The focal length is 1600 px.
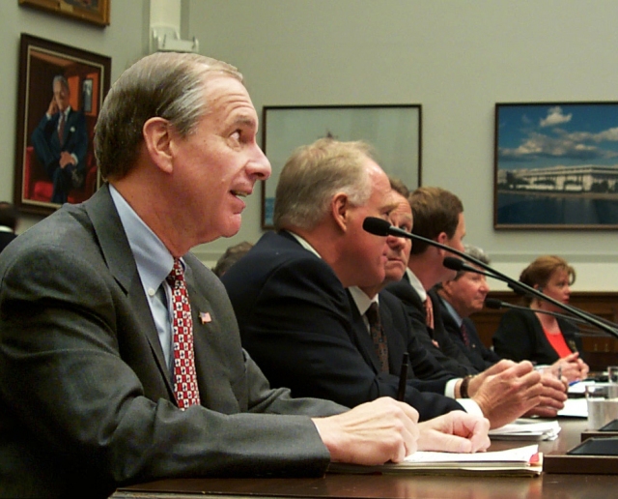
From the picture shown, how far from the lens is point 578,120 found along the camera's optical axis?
51.5 ft

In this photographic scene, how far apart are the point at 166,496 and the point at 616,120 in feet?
45.5

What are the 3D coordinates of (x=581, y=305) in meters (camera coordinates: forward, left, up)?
(14.73, -2.51, -0.51)

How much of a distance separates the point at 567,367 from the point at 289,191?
3.33 metres

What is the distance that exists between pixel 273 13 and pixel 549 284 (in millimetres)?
5582

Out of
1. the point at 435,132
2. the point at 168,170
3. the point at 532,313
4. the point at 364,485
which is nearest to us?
the point at 364,485

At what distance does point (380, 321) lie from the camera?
17.9 ft

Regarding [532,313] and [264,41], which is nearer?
[532,313]

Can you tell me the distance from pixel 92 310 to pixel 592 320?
1.76 meters

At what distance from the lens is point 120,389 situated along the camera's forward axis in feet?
8.12

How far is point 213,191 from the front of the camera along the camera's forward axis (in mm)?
3155

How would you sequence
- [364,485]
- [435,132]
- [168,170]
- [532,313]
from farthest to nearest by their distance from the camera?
[435,132] > [532,313] > [168,170] > [364,485]

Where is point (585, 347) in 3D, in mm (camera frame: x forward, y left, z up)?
(14613, -2522, -893)

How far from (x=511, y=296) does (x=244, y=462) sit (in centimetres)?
1221

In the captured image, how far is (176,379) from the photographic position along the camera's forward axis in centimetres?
295

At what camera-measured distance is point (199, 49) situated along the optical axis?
54.3 ft

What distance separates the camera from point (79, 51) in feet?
44.1

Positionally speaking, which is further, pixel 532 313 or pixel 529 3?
pixel 529 3

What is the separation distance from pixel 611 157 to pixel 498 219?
1.25m

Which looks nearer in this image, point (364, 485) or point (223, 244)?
point (364, 485)

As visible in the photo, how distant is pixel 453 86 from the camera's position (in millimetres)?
16051

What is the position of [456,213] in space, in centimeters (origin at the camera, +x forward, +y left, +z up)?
(835, -77, 19)

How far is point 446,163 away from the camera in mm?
15973
